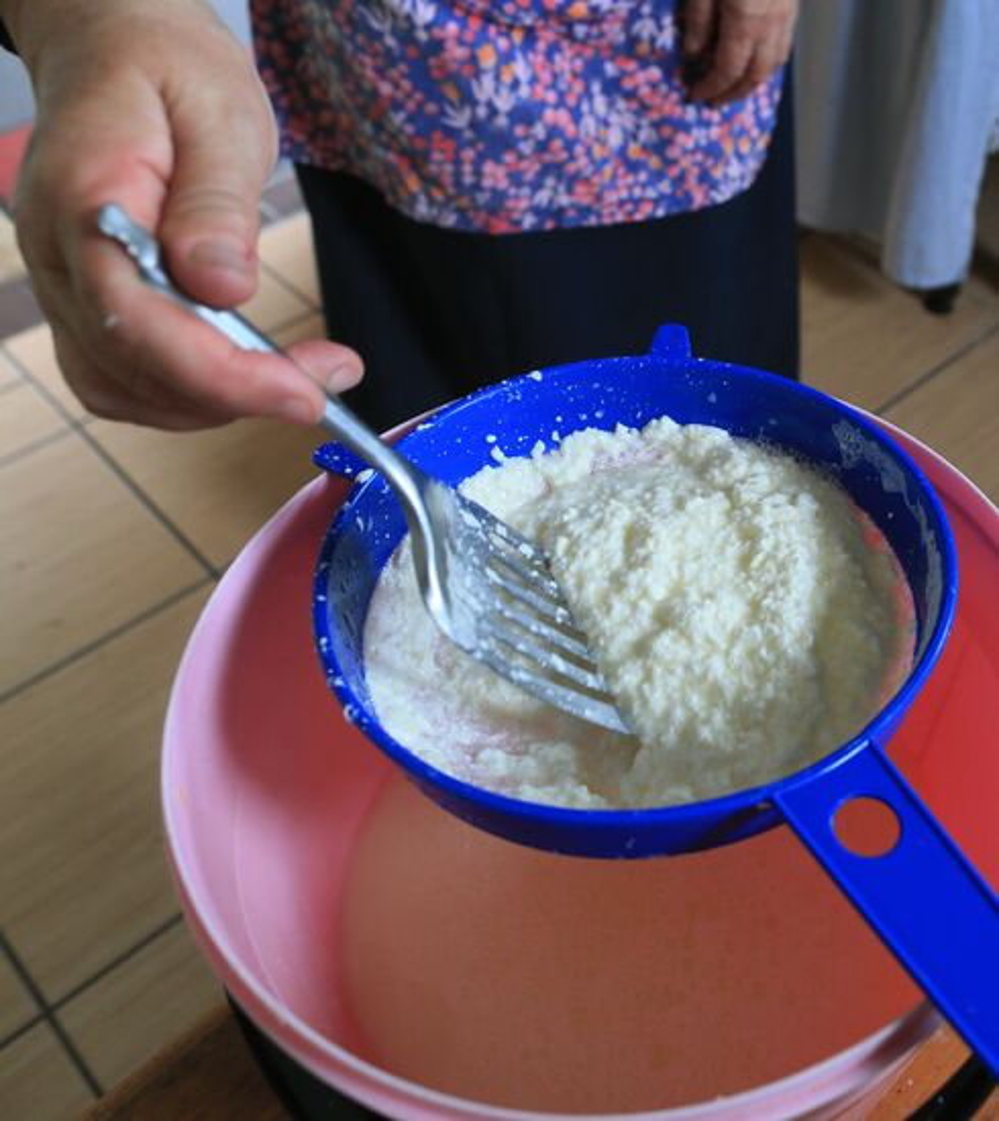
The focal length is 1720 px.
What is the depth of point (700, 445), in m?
0.507
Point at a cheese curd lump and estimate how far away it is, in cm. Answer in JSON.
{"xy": [663, 622], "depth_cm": 46.9}
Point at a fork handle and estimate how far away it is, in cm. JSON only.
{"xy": [261, 341], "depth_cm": 41.1}
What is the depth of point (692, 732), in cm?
45.3
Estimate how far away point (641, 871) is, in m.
0.507
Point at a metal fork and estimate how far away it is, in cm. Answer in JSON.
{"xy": [445, 539], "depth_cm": 45.1}
